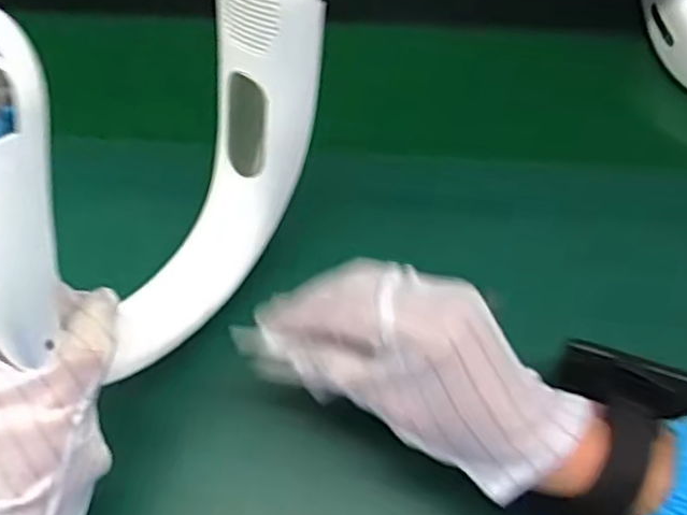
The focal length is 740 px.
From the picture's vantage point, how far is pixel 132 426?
410 mm

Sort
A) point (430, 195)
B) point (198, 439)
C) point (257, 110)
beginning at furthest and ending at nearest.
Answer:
1. point (430, 195)
2. point (198, 439)
3. point (257, 110)

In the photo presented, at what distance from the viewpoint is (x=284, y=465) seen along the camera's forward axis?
1.329 feet

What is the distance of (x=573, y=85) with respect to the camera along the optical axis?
614 mm

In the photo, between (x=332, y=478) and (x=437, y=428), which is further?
(x=332, y=478)

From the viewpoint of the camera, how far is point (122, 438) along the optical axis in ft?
1.34

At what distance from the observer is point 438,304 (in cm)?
31.7

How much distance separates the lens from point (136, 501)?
0.40m

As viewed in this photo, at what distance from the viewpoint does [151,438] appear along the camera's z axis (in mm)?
410

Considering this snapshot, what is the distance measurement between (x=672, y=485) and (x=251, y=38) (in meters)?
0.27

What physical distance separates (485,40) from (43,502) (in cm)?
51.0

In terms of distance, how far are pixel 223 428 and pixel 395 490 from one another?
0.338 feet

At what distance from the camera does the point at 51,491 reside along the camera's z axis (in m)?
0.31

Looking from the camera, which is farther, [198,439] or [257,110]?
[198,439]

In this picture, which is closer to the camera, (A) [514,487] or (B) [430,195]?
(A) [514,487]

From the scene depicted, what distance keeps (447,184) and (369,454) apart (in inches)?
11.72

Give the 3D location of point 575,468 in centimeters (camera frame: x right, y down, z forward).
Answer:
(10.0, 9.2, 32.2)

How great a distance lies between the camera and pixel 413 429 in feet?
1.08

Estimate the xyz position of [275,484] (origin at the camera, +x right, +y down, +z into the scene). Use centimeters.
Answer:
(-3.8, 12.6, 40.2)

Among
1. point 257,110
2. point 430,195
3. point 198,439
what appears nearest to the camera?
point 257,110

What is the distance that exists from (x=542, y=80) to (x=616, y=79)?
0.192 ft

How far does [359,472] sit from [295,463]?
37 millimetres

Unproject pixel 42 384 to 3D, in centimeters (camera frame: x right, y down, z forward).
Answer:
(-12.8, 5.4, 30.5)
